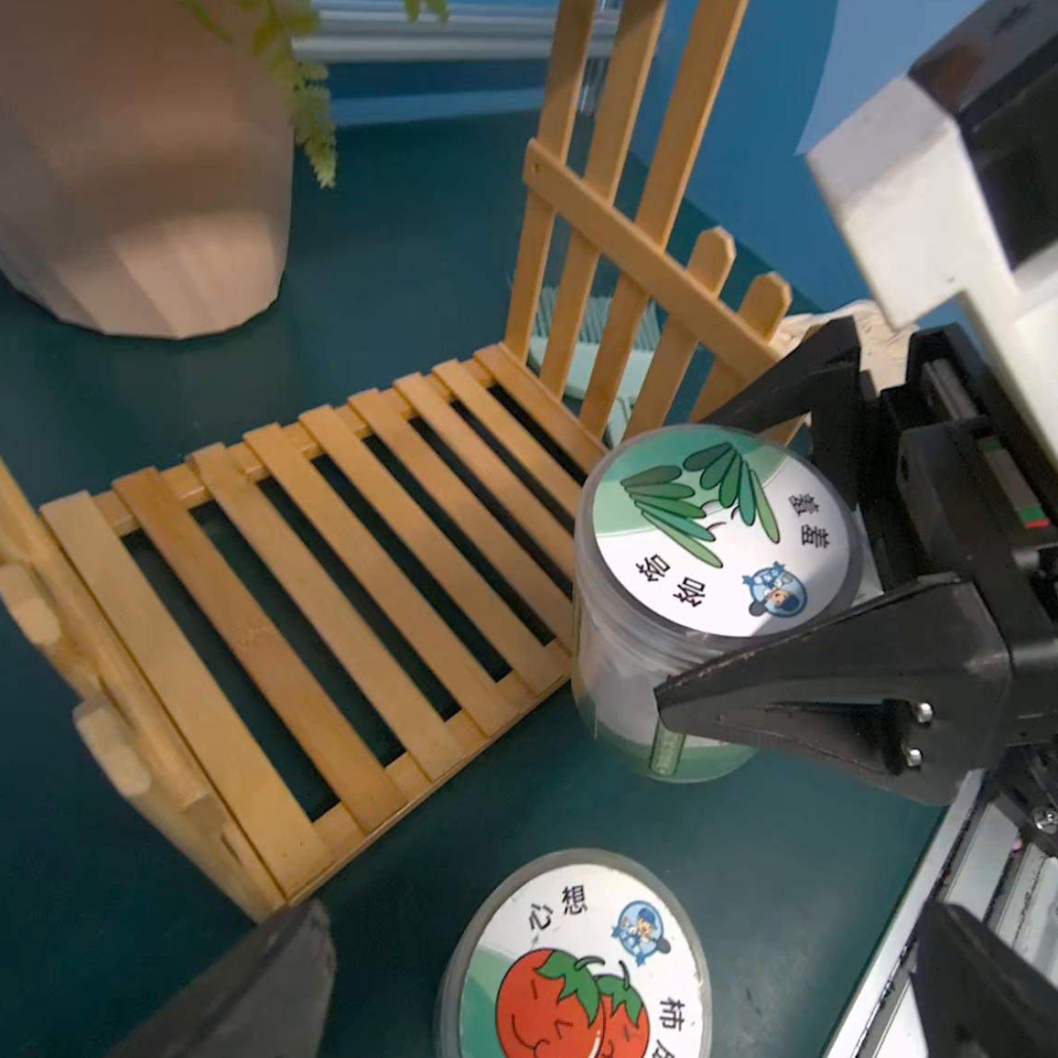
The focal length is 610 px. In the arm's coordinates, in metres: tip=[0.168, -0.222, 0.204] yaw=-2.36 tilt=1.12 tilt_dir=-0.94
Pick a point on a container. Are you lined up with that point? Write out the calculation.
Container: pixel (720, 546)
Where the gripper would land if lowered straight down: (509, 985)
Offset right in the picture ~ 0.036 m
Offset up in the picture ~ 0.090 m
Picture right, in the arm's axes = (cos(yaw), sin(yaw)) = (cos(-2.36), sin(-2.36)) = (-0.710, -0.704)
Picture up, in the arm's axes = (-sin(yaw), cos(yaw)) = (0.704, -0.710)
Move = offset right * picture right + offset up * picture up = 0.036 * (-0.710, -0.704) + 0.090 * (0.704, -0.710) = (0.038, -0.089) m
Goal = tip + move = (0.168, -0.222) + (0.038, -0.089) = (0.206, -0.311) m
Distance to move = sqrt(0.038**2 + (-0.089)**2) = 0.097 m
Lined up (within 0.02 m)? 0.097 >= 0.02, so no
